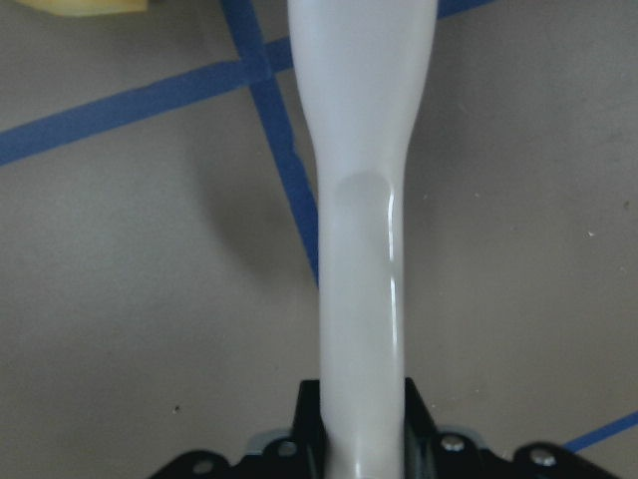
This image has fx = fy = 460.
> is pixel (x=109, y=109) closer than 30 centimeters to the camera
yes
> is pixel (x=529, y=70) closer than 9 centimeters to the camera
no
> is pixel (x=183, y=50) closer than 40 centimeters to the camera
yes
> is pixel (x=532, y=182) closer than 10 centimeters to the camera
no
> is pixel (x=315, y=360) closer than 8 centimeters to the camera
no
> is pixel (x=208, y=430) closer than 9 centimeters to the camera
no
